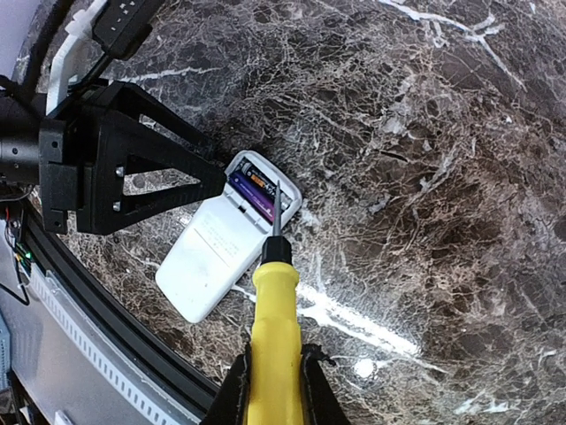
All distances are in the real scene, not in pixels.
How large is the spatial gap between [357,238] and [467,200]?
74mm

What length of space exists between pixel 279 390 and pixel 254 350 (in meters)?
0.021

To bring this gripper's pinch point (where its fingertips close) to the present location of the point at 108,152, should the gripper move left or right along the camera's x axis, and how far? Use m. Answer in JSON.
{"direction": "left", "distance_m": 0.080}

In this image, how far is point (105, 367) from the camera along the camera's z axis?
0.967 ft

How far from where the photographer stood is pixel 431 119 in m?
0.164

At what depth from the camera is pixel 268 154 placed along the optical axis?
0.674ft

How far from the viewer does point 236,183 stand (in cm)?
20.0

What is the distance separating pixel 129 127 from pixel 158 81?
0.449 ft

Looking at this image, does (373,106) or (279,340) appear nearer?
(279,340)

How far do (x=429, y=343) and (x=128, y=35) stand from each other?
24.9 centimetres

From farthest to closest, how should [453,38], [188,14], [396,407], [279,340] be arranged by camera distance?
[188,14], [396,407], [453,38], [279,340]

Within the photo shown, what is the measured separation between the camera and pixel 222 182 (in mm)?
177

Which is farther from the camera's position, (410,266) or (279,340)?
(410,266)

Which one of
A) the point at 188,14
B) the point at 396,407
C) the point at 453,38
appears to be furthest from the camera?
the point at 188,14

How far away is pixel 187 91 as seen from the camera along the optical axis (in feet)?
0.753

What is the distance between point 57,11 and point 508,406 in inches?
14.03

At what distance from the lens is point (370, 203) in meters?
0.181

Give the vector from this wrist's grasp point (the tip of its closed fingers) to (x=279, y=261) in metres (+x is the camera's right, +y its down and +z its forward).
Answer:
(0.001, -0.033, 0.026)

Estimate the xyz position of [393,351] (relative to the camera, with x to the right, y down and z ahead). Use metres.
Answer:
(0.079, 0.092, 0.179)

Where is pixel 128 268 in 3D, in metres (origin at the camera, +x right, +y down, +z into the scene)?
(-0.141, 0.053, 0.266)

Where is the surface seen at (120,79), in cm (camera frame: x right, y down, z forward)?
(-15.7, -13.7, 26.2)

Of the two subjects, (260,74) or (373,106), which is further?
(260,74)

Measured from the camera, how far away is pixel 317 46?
0.187 meters

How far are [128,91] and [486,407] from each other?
0.333m

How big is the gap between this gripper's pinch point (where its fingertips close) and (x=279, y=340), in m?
0.012

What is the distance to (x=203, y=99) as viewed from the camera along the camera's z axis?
22.3 cm

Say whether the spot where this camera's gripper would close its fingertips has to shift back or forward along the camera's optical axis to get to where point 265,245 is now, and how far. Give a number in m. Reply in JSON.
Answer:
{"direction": "forward", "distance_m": 0.036}
